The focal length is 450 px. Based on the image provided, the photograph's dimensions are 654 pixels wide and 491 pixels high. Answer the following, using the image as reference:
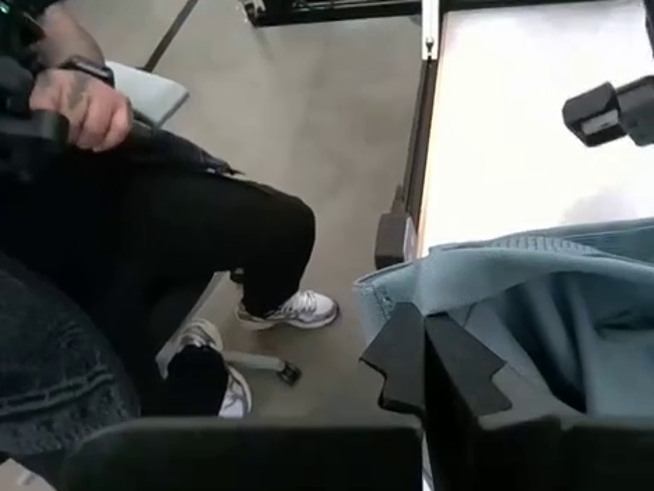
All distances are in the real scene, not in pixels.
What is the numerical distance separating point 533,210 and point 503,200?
2.9 centimetres

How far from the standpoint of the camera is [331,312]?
1.21m

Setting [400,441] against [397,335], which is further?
[397,335]

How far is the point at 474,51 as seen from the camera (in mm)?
565

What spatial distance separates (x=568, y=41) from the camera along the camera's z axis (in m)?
0.53

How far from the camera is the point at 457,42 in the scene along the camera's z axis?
22.95 inches

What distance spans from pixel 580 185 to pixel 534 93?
0.14 m

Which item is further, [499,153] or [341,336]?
[341,336]

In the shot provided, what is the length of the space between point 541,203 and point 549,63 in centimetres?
22.0

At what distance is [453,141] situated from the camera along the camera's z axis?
48.2 cm

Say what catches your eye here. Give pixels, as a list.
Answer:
- seated person (92, 246)

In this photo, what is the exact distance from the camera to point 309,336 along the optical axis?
1.23 m

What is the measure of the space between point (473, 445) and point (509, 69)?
0.56m

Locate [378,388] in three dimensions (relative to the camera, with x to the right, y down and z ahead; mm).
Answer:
(7, 20, 64)

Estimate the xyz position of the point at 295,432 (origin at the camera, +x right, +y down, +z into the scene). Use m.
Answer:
(-0.002, 0.014, 0.035)

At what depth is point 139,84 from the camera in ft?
2.51

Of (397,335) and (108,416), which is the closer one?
(397,335)

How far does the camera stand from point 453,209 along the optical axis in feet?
1.42
